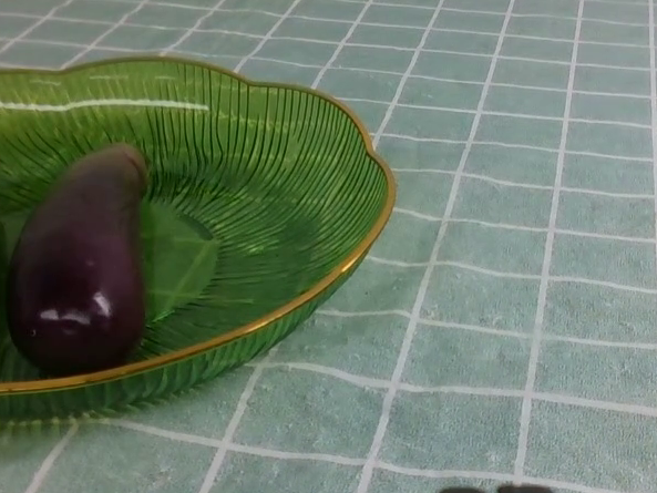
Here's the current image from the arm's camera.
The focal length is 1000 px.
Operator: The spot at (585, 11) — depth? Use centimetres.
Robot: 68.4 centimetres
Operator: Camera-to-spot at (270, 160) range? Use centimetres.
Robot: 48.2 centimetres
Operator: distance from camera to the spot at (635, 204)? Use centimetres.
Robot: 45.9 centimetres
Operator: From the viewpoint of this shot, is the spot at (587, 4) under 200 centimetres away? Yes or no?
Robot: Yes
